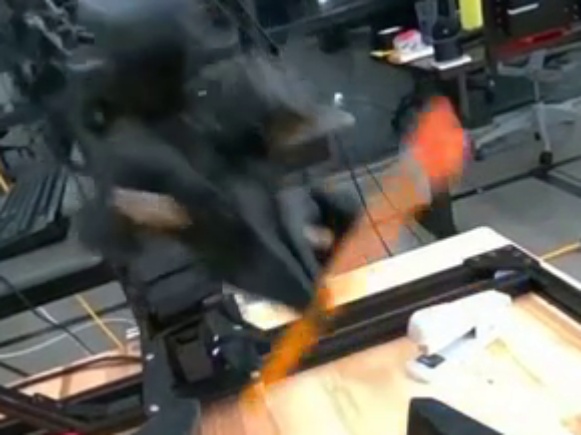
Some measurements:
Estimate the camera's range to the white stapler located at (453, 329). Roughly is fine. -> Approximately 62cm
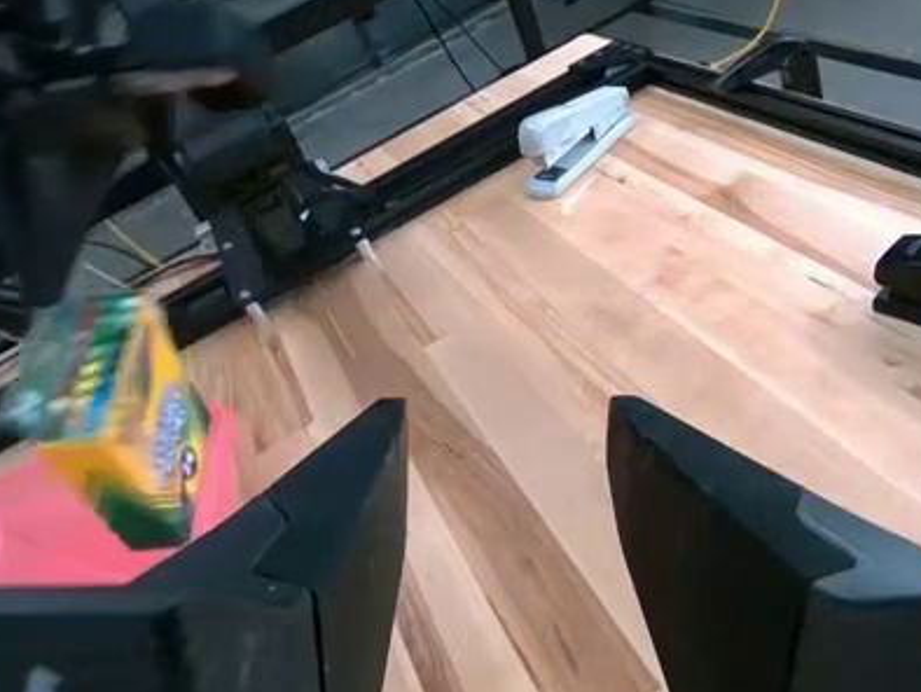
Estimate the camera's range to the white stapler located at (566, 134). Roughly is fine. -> Approximately 63cm
